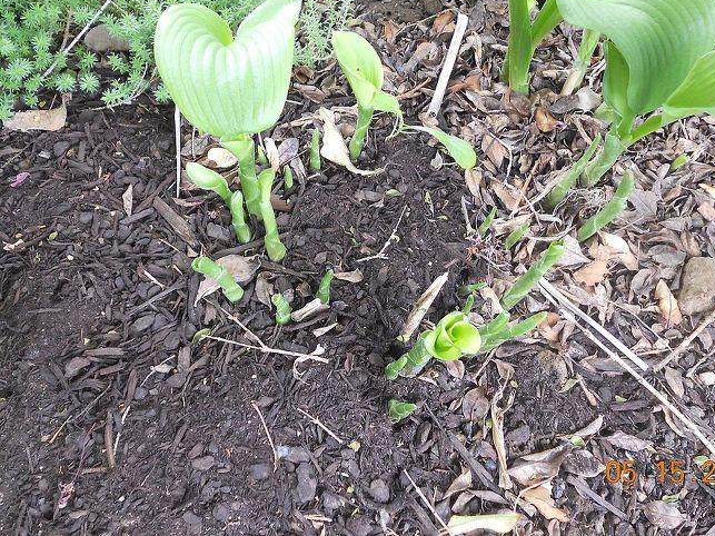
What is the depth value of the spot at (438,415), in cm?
79.9 cm

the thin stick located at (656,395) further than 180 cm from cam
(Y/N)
N

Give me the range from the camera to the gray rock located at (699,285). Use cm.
89.7 cm

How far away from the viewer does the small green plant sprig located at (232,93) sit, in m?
0.661 m

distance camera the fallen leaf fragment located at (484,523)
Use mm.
752 mm

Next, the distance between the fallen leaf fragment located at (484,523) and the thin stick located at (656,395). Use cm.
21.5 cm

